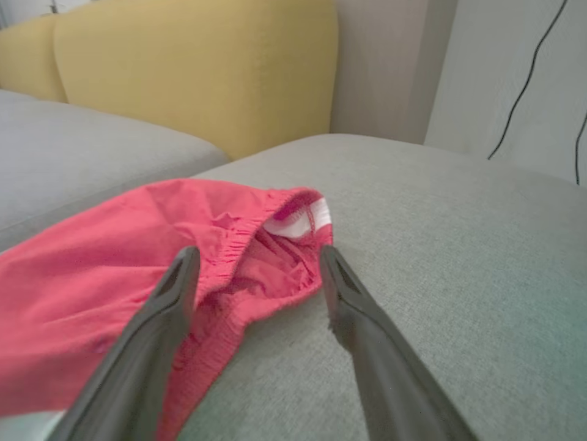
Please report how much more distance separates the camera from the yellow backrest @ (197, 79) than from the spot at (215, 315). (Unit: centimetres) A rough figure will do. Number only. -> 53
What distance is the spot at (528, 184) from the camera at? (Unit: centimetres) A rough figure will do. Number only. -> 42
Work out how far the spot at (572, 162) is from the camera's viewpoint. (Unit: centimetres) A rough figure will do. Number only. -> 78
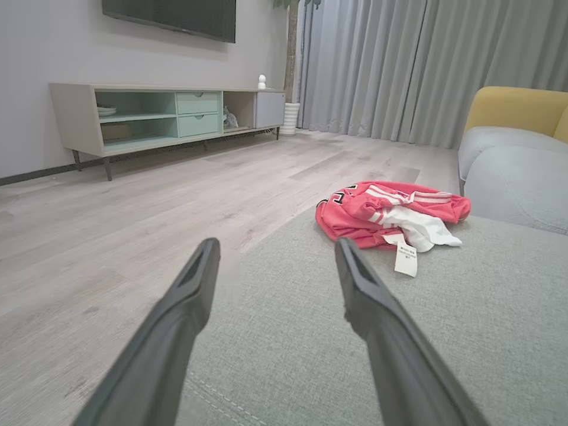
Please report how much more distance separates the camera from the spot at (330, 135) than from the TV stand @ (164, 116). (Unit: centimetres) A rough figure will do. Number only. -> 186
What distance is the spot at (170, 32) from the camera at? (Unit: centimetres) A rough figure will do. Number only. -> 209
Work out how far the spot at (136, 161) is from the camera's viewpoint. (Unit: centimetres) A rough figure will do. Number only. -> 206
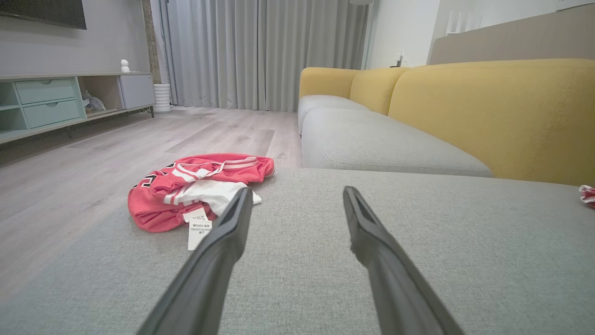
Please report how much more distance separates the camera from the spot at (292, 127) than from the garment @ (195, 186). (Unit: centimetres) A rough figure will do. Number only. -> 236
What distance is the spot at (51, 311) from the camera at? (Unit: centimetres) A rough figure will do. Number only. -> 19
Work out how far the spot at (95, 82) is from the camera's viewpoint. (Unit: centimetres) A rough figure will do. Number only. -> 206
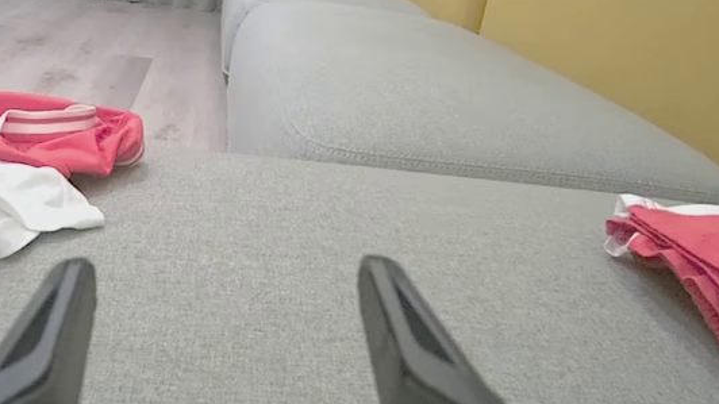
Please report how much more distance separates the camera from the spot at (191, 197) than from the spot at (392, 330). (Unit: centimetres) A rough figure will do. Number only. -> 31
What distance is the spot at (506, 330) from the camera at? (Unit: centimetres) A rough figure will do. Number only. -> 32
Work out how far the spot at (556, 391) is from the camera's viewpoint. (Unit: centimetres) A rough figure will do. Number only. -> 29
